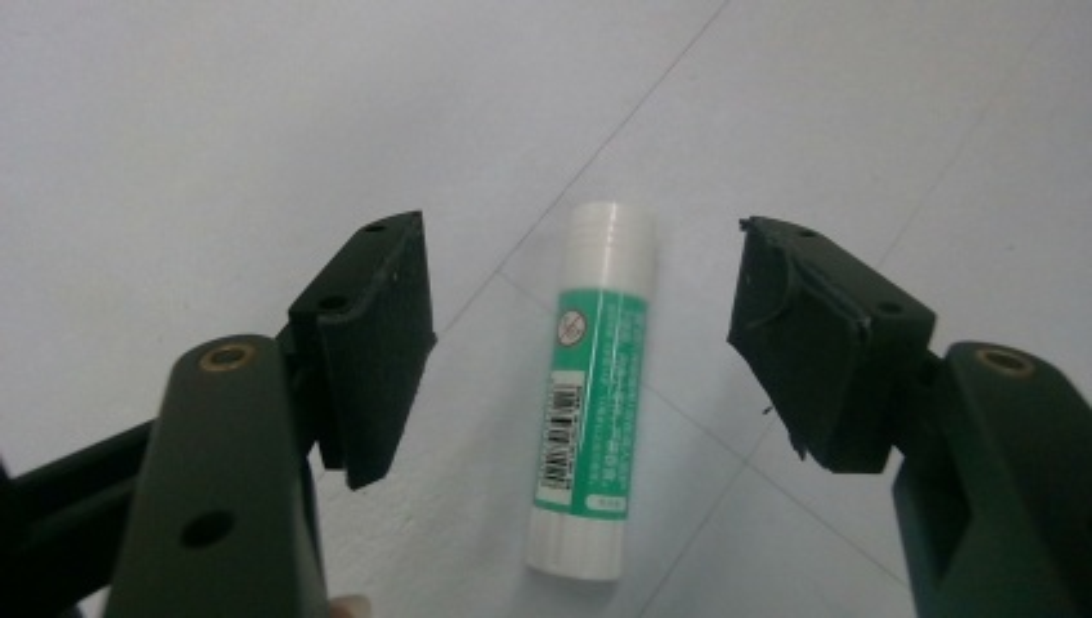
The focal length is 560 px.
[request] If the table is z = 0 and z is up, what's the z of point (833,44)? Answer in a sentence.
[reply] Relative to the table, the height of point (833,44) is 0.000 m.
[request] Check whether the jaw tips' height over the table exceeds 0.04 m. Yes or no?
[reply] yes
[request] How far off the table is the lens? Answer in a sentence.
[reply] The lens's height over the table is 0.165 m.
